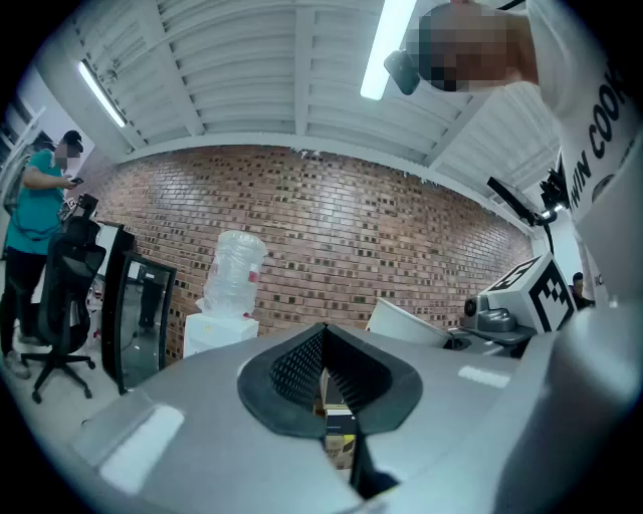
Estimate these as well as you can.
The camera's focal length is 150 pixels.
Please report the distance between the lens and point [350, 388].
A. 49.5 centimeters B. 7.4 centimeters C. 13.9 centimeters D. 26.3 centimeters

B.

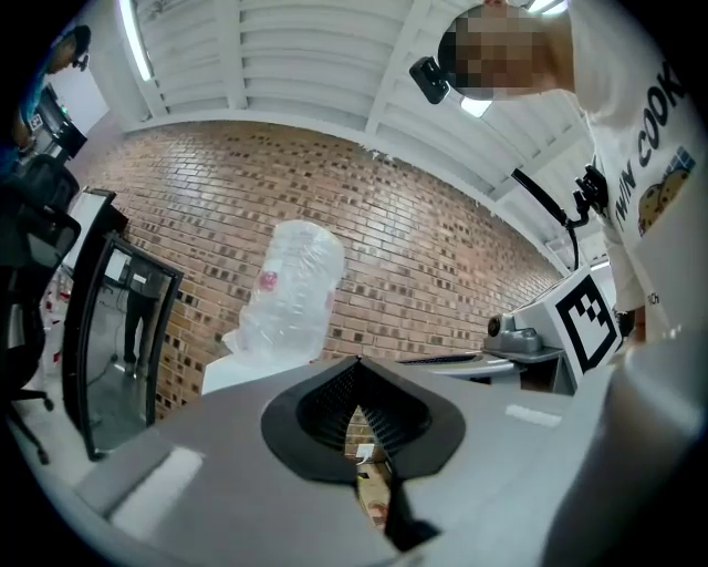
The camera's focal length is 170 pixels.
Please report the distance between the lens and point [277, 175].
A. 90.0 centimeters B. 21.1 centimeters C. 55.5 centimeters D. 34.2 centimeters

A.

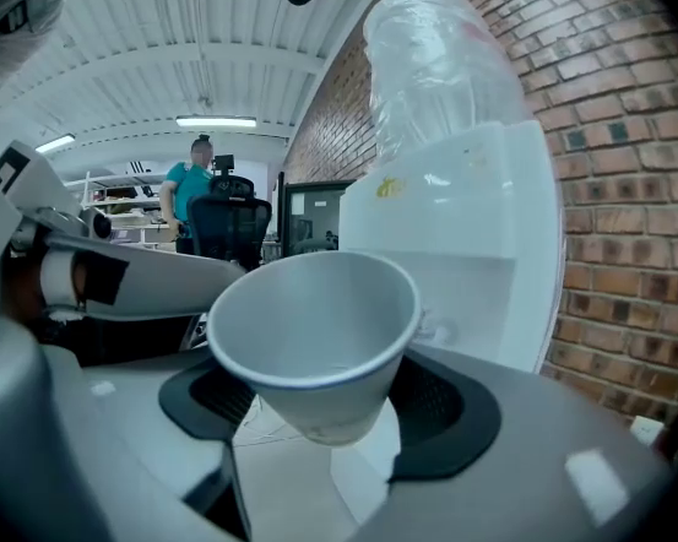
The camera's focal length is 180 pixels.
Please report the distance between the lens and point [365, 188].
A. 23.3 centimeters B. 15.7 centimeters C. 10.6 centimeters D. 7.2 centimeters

A.

